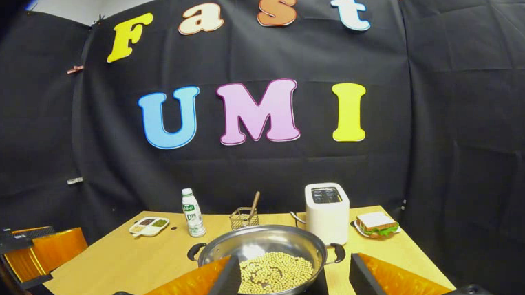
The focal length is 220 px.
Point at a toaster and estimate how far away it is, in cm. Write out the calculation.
Location: (327, 210)
Endpoints: (306, 216), (349, 215)
Size in pixels = sqrt((349 - 306)^2 + (216 - 215)^2) = 43 px
True size: about 13.1 cm
Depth = focal length * true size / size in pixels = 220 * 13.1 / 43 = 67.0 cm
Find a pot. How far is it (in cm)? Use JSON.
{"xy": [261, 247], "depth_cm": 55.3}
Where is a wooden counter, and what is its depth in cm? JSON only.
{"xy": [126, 265], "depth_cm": 48.9}
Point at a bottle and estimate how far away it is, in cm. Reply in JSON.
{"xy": [193, 212], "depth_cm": 73.4}
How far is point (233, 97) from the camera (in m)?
0.991
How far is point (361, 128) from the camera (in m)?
1.102
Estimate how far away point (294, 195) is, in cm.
109.9
